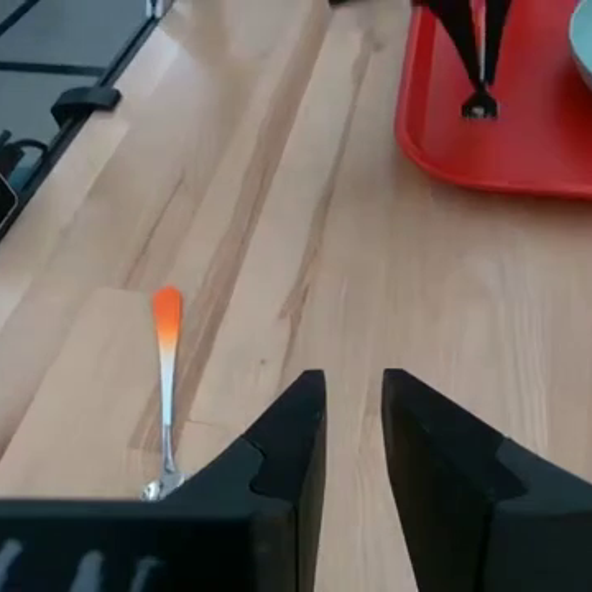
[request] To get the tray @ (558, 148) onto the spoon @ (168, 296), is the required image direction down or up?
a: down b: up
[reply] a
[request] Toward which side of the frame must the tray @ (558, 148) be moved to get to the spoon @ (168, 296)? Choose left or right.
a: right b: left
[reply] b
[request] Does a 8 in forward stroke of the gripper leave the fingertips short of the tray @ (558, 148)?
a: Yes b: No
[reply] a
